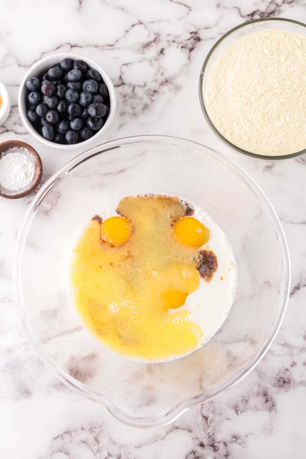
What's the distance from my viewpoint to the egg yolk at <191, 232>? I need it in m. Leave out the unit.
0.622
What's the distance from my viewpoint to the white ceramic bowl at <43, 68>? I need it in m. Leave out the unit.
0.616
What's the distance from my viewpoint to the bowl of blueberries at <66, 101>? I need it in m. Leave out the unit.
0.606
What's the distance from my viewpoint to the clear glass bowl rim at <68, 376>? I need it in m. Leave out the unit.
0.607
